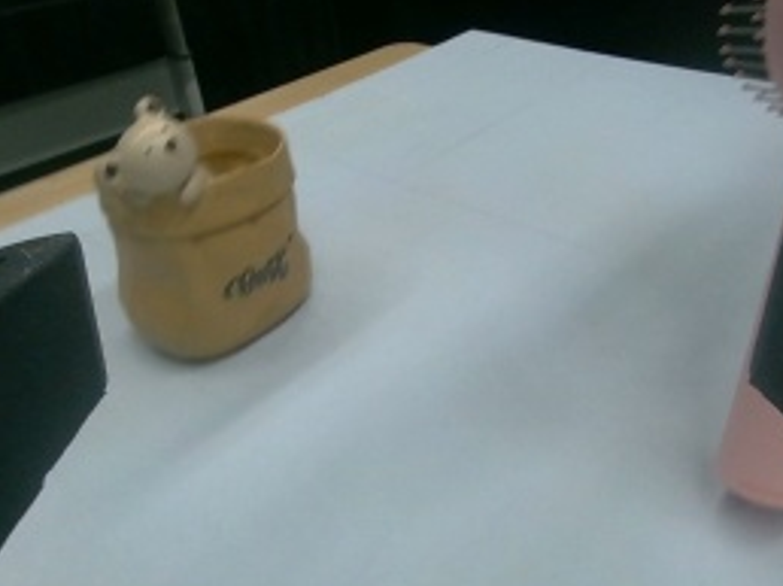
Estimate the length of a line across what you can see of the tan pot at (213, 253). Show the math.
Real size ≈ 7.1 cm
Opposite edges: (120, 255), (296, 219)
Size in pixels = sqrt((296 - 120)^2 + (255 - 219)^2) = 180 px
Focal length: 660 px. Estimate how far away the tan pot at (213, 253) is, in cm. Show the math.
Depth = focal length * real size / size in pixels = 660 * 7.1 / 180 = 26.0 cm
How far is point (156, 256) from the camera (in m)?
0.252
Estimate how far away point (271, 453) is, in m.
0.236
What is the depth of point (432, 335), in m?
0.285
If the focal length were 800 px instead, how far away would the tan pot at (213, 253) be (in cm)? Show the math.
Depth = focal length * real size / size in pixels = 800 * 7.1 / 180 = 31.6 cm
